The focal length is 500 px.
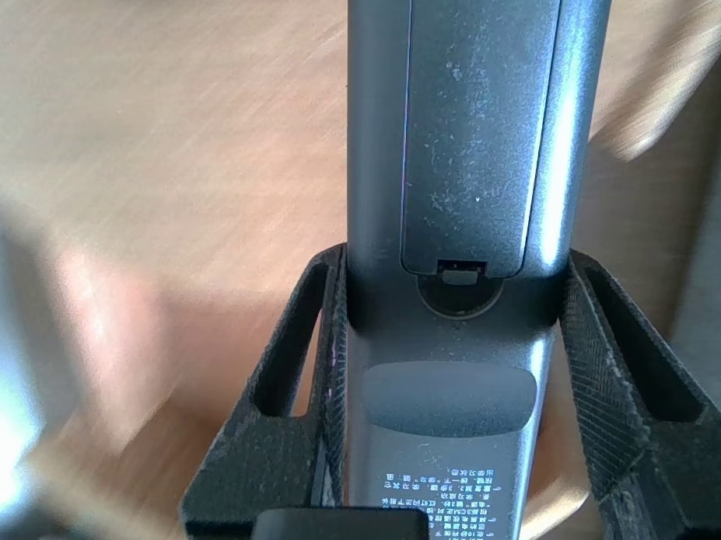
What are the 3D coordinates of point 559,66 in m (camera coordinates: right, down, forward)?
(0.035, -0.036, 0.086)

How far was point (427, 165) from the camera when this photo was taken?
9.4 centimetres

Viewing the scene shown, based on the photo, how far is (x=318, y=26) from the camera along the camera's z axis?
0.20 m

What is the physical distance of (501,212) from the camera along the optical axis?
3.76 inches

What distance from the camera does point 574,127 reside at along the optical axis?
91 mm

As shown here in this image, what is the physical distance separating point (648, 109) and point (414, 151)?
137 millimetres

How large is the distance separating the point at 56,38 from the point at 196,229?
97 millimetres

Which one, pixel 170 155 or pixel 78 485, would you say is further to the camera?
pixel 78 485

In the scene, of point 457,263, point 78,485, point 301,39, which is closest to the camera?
point 457,263

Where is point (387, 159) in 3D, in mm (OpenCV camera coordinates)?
(5, -21, 95)

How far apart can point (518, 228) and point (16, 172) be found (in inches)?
9.70

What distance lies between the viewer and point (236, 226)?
235 millimetres

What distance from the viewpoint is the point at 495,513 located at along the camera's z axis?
0.381 ft

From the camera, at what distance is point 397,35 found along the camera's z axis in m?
0.09

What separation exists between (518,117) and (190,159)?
17.5 centimetres

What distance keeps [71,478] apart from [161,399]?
0.09 m

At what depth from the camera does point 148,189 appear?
0.778 ft

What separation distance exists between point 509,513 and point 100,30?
0.773ft

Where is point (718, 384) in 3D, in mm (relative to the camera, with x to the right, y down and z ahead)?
(420, 135, 551)

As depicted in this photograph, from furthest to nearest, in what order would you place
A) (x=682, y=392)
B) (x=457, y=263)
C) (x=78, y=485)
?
(x=78, y=485)
(x=457, y=263)
(x=682, y=392)

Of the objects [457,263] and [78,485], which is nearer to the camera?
[457,263]

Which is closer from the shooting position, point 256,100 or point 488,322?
point 488,322

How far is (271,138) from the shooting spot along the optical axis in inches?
8.59
